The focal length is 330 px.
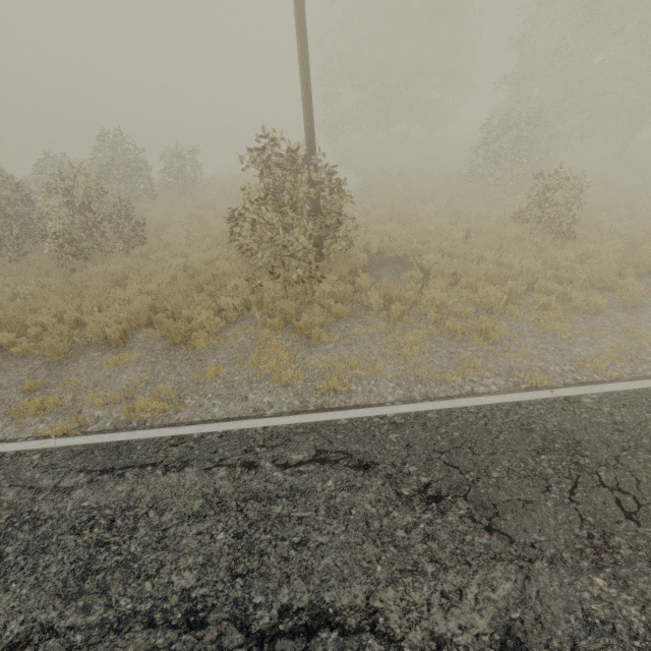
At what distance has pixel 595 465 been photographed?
4.01 metres

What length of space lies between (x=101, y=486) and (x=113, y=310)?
5.43 m

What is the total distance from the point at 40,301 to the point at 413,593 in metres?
10.5

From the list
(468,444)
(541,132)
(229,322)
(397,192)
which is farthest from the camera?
(541,132)

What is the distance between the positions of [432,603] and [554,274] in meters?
8.17

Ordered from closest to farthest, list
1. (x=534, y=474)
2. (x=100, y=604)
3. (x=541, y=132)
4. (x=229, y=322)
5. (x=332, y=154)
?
(x=100, y=604)
(x=534, y=474)
(x=229, y=322)
(x=541, y=132)
(x=332, y=154)

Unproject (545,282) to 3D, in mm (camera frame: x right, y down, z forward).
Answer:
(5193, -1019, 7676)

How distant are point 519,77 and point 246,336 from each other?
65.8ft

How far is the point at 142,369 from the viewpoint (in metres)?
6.50

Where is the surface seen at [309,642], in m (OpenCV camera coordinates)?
(-0.14, 2.77, 2.85)

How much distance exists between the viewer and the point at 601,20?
1477cm

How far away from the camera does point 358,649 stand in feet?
9.15

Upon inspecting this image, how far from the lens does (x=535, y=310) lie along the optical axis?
6969 mm

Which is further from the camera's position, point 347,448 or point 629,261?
point 629,261

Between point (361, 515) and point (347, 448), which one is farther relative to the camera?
point (347, 448)

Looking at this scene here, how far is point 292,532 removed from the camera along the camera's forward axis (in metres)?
3.62

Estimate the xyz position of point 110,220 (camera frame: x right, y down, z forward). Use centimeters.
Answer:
(-768, -376, 1162)

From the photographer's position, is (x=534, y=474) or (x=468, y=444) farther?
(x=468, y=444)

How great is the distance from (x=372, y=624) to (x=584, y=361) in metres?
5.42

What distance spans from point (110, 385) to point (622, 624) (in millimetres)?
7602

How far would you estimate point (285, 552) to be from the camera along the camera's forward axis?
11.3 ft

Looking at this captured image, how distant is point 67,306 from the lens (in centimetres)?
870
